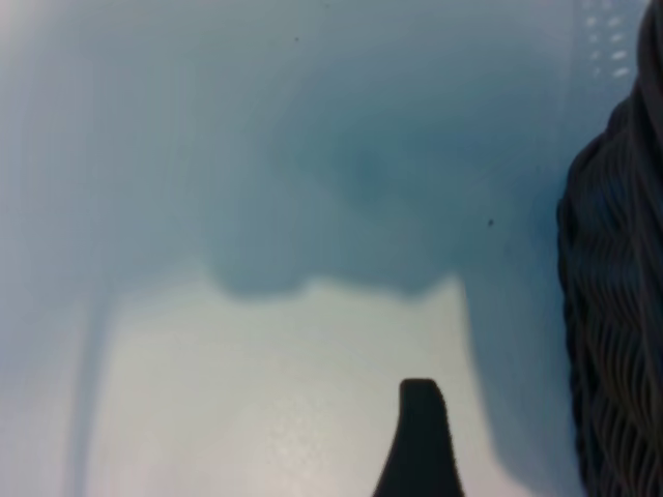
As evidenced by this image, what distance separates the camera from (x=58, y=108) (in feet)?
0.48

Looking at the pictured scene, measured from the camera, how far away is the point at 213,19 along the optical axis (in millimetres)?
146

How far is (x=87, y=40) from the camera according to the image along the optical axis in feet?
0.48
